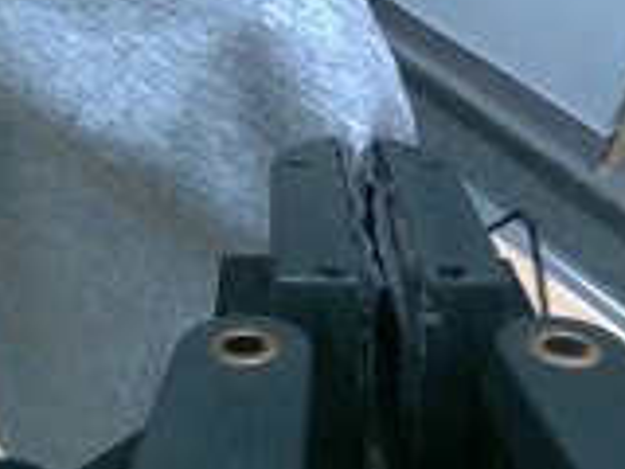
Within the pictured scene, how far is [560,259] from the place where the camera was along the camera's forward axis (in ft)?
4.698

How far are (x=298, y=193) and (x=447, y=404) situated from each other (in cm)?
2.7

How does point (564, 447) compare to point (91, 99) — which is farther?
point (91, 99)

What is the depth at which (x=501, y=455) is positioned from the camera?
7.3 centimetres

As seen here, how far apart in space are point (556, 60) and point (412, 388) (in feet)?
5.284

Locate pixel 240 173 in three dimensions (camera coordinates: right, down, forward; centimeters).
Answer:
(-1.0, -0.9, 11.7)

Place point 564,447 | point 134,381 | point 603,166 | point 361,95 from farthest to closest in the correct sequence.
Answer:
point 603,166
point 134,381
point 361,95
point 564,447

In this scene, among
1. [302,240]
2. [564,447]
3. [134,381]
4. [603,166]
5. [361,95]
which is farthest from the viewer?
[603,166]

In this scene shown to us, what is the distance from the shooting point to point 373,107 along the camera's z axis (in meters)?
0.116

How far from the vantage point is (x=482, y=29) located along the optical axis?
1695 millimetres

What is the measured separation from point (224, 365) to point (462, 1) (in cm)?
172.8

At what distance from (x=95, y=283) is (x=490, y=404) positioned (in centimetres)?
10.7

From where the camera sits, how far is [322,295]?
77mm

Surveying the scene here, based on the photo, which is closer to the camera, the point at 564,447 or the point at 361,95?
the point at 564,447

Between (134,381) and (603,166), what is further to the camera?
(603,166)

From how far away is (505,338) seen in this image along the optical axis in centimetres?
7.1

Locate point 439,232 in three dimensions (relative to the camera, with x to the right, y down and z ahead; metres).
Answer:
(0.012, 0.000, 0.084)

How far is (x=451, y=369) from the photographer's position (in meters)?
0.078

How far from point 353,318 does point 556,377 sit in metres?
0.019

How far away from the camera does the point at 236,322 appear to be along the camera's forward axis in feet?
0.236

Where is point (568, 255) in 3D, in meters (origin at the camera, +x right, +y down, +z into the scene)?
(0.428, 0.034, 1.450)

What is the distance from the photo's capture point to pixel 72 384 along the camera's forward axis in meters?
0.188
